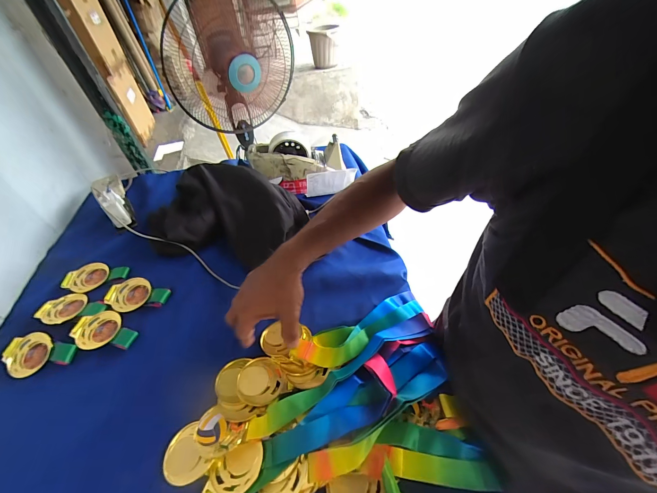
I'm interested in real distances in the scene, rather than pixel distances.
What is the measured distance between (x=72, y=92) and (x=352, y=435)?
3.106 feet

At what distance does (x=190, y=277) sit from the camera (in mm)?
519

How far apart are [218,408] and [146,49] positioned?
252.0 cm

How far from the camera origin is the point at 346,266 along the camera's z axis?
20.28 inches

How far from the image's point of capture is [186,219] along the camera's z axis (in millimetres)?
551

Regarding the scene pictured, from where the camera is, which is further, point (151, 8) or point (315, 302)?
point (151, 8)

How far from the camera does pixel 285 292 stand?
0.365 meters

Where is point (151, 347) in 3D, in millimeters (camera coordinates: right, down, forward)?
(-274, 156, 450)

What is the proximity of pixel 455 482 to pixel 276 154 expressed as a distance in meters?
0.584

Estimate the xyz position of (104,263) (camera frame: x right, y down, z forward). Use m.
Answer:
(-0.424, 0.032, 0.551)

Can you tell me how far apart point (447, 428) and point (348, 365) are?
131 millimetres

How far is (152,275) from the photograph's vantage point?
1.726ft

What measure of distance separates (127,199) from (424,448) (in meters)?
0.752

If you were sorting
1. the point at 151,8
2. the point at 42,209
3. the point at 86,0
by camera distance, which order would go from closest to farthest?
the point at 42,209, the point at 86,0, the point at 151,8

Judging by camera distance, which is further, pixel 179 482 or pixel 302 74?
pixel 302 74

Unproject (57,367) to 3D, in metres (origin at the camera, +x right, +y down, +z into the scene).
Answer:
(-0.396, 0.177, 0.426)

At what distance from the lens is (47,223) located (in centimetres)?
59.5

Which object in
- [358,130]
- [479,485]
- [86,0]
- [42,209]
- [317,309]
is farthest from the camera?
[358,130]

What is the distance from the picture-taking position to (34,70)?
63.3cm

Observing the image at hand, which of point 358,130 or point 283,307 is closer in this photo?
point 283,307

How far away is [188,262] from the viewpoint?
21.50 inches

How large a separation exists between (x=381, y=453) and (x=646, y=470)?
0.681 ft

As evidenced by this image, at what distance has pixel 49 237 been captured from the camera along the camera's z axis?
59.4cm
